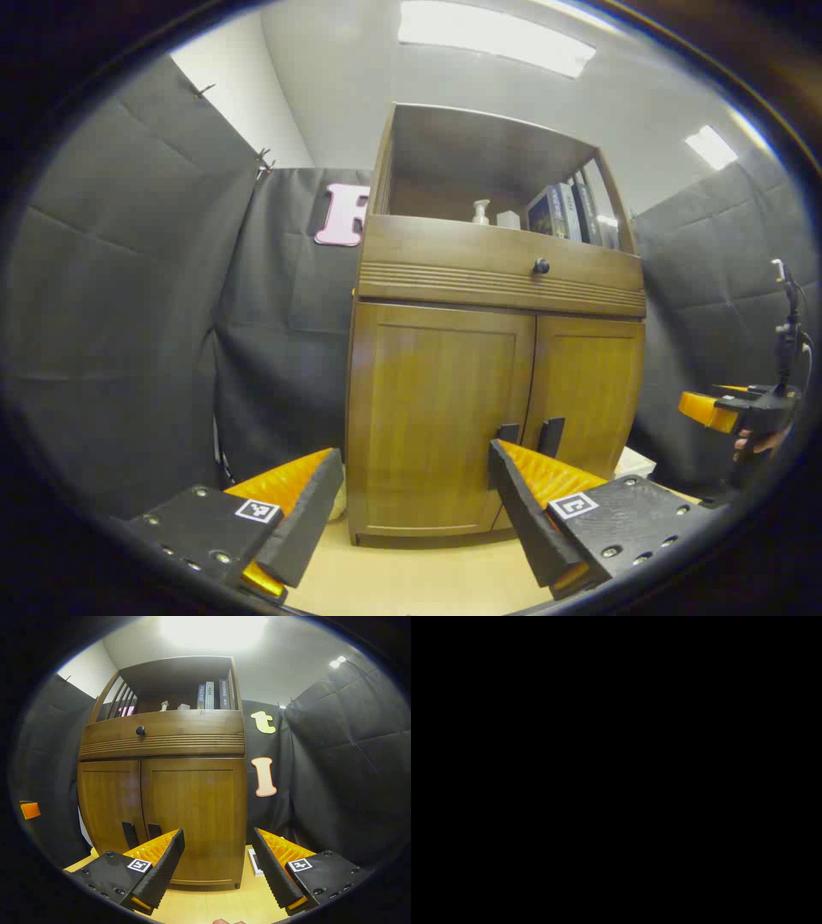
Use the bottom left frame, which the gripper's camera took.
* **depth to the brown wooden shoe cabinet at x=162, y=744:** 33.4 centimetres
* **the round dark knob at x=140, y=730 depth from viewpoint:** 32.1 centimetres
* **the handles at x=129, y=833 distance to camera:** 29.2 centimetres
